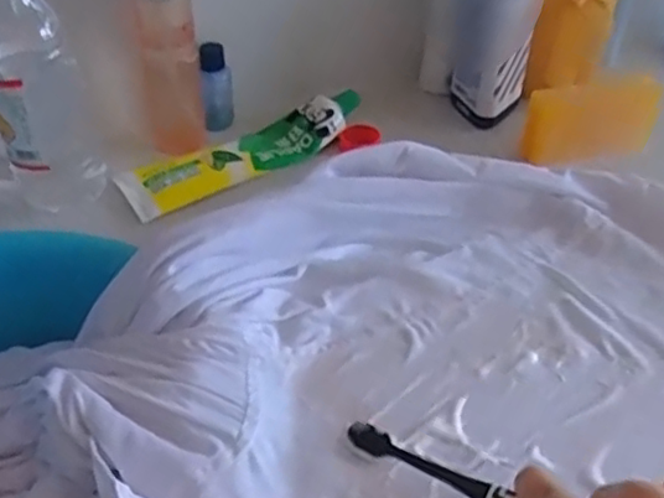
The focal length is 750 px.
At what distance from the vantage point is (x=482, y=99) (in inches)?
24.59

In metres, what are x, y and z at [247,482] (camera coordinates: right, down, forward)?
(-0.042, 0.117, 0.374)

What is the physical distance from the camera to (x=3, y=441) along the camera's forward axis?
443 mm

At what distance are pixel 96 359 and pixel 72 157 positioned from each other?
0.208 m

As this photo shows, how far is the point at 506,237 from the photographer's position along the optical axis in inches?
20.99

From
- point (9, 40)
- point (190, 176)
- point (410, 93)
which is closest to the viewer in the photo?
point (9, 40)

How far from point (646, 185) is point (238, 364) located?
0.315 metres

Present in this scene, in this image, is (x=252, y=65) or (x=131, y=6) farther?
(x=252, y=65)

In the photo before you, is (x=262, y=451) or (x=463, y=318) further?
(x=463, y=318)

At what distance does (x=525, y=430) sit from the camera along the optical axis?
41.4 centimetres

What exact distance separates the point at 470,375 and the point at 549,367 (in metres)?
0.048

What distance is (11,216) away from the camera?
0.563 metres

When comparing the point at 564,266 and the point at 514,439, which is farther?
the point at 564,266

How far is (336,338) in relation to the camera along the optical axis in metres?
0.461

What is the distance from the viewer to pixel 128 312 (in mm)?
463

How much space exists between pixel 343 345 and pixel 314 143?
0.683 feet

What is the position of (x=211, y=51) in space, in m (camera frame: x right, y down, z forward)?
(-0.096, -0.158, 0.596)

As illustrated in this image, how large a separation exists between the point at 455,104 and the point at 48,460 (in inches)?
17.34

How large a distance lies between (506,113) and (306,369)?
1.064 feet

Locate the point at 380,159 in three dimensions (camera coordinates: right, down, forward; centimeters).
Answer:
(3.4, -6.3, 53.4)

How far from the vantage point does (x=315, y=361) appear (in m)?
0.446

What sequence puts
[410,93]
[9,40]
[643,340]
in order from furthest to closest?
1. [410,93]
2. [9,40]
3. [643,340]

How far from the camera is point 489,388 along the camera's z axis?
43.5cm
